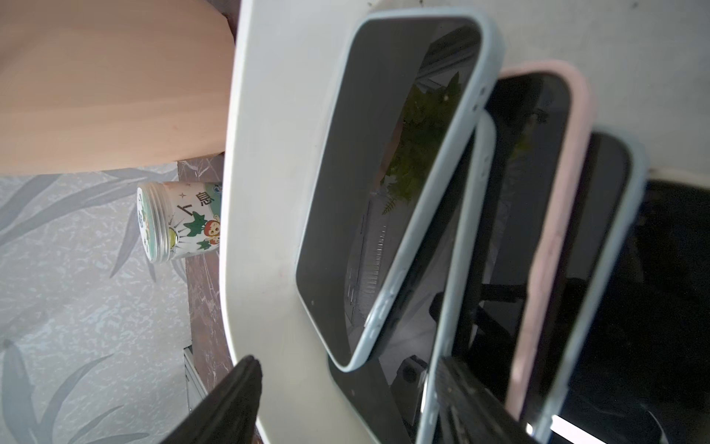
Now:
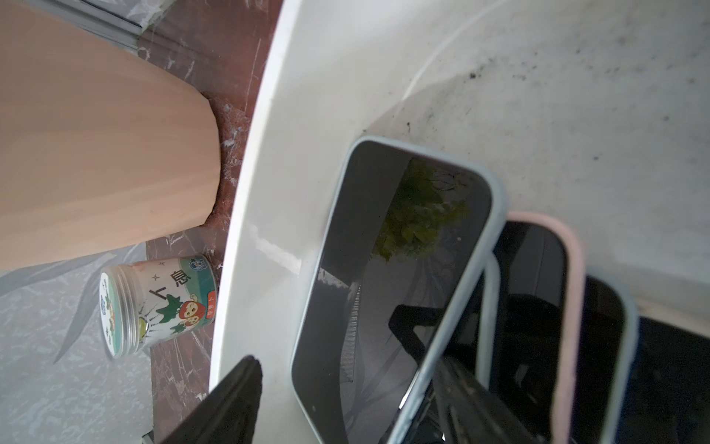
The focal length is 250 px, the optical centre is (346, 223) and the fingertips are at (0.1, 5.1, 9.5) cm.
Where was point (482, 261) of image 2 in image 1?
[470, 117]
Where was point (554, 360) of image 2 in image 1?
[543, 215]
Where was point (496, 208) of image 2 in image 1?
[485, 49]
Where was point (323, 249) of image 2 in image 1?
[322, 158]
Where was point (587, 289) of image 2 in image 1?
[590, 141]
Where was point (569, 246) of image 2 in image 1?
[574, 87]
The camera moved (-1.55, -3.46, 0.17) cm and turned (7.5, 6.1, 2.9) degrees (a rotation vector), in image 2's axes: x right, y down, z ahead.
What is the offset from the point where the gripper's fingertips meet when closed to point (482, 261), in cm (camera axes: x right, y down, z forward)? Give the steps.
Same point in image 1: (470, 117)
Lens distortion: small, but non-square pixels can throw off triangulation
Depth by eye ≈ 8.1 cm
Right of the camera = (x − centre x) × depth ÷ focal length = (482 − 346) × 8.1 ÷ 250 = 4.4 cm
Down from the camera = (y − centre y) × depth ÷ focal length = (261 − 223) × 8.1 ÷ 250 = 1.2 cm
From the fingertips = (right, down, depth) − fingertips = (4.4, 1.2, 8.1) − (0.1, 5.1, 9.5) = (4.3, -3.9, -1.4) cm
Between the fingers? no
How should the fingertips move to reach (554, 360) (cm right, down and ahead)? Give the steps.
Same point in image 1: (543, 215)
Lens distortion: small, but non-square pixels can throw off triangulation
Depth by eye ≈ 8.0 cm
Right of the camera ≈ 6.7 cm
Down from the camera ≈ 4.1 cm
From the fingertips = (right, down, depth) − fingertips = (6.7, 4.1, 8.0) − (0.1, 5.1, 9.5) = (6.6, -1.0, -1.5) cm
Between the fingers? no
